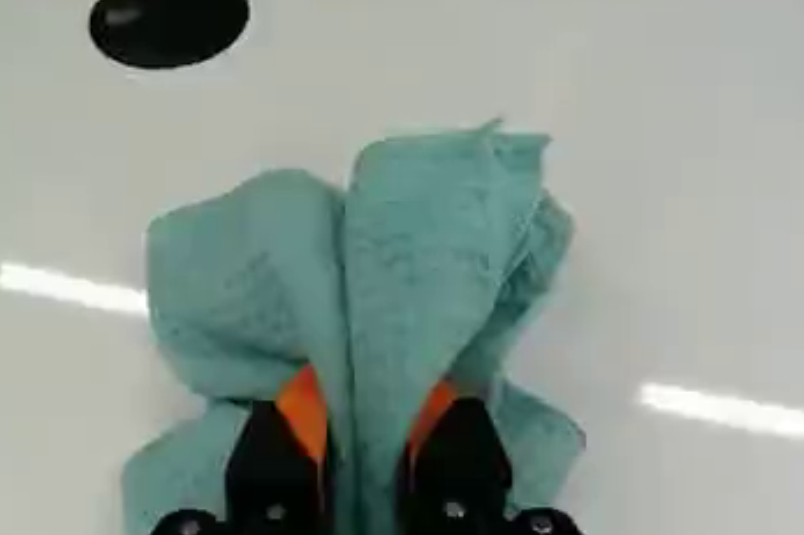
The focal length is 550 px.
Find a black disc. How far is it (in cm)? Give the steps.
Pixel: (167, 17)
Opposite edges: (91, 18), (249, 18)
Apparent size = 249 - 91 = 158 px
True size ≈ 8.7 cm
Depth = focal length * true size / apparent size = 550 * 8.7 / 158 = 30.3 cm
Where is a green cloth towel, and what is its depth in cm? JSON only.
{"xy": [404, 281], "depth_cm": 15.9}
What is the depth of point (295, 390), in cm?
15.4
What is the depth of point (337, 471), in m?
0.14
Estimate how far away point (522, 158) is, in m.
0.17
